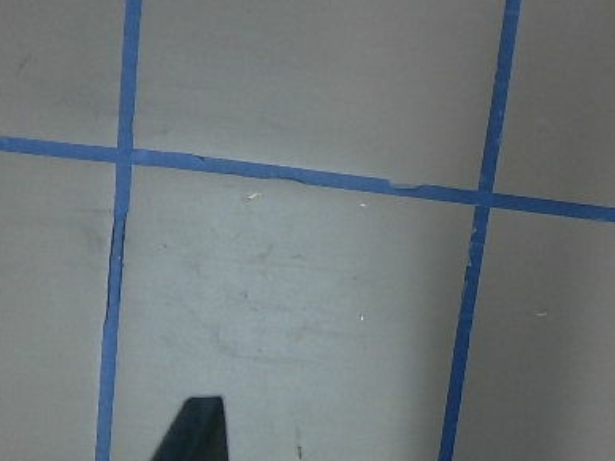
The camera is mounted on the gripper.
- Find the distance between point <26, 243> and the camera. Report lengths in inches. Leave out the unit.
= 20.7
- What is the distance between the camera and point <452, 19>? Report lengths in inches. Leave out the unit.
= 18.5
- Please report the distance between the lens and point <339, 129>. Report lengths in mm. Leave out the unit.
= 490
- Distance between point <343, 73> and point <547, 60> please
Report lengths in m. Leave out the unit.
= 0.133
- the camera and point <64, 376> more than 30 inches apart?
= no
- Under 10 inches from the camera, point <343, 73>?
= no
